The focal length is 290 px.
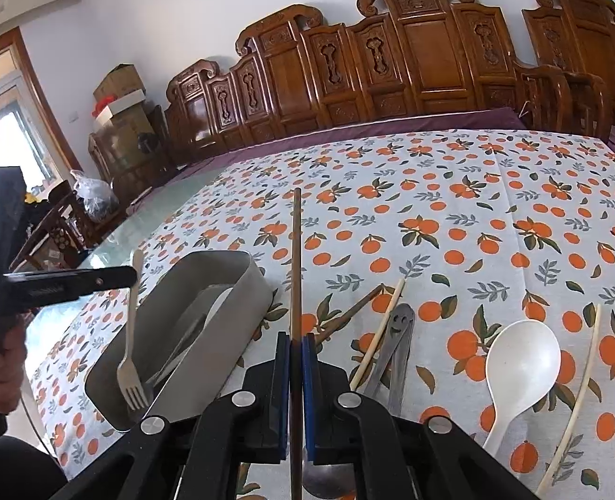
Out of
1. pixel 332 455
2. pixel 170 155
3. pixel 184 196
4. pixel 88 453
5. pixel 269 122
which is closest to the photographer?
pixel 332 455

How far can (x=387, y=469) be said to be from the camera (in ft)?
0.162

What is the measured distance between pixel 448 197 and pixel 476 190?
45 millimetres

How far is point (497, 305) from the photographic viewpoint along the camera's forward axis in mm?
202

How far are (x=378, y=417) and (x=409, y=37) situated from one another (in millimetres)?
1344

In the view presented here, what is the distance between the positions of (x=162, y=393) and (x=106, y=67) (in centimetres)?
278.4

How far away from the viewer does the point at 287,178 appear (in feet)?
1.896

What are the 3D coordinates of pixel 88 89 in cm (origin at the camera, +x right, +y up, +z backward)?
(-178.0, 138.1, -161.7)

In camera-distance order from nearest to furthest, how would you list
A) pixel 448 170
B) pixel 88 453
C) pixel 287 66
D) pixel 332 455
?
1. pixel 332 455
2. pixel 88 453
3. pixel 448 170
4. pixel 287 66

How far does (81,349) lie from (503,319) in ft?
1.855

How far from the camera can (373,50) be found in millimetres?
1031

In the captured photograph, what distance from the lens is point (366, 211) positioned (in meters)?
0.378

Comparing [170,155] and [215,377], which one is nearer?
[215,377]

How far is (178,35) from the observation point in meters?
1.378

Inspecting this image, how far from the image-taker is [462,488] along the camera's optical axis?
0.130ft

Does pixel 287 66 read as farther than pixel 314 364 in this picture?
Yes

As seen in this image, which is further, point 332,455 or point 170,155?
point 170,155

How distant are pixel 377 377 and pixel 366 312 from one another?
0.067 meters

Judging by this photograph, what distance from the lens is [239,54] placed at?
1.325 meters

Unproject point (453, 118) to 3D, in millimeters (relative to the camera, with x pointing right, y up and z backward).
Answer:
(545, 499, -909)

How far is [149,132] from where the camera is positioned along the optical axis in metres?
1.805

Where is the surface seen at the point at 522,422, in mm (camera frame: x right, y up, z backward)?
(141, -106, -123)

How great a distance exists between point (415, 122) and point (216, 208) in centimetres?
82.5
